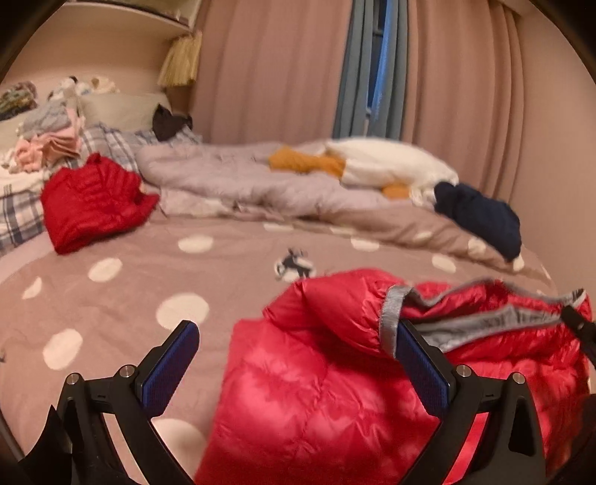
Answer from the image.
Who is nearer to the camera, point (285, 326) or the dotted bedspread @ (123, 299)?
point (285, 326)
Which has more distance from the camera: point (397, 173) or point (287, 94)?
point (287, 94)
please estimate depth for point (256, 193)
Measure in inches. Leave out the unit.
22.7
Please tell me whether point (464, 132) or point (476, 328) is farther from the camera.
point (464, 132)
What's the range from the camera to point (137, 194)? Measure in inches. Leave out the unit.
18.4
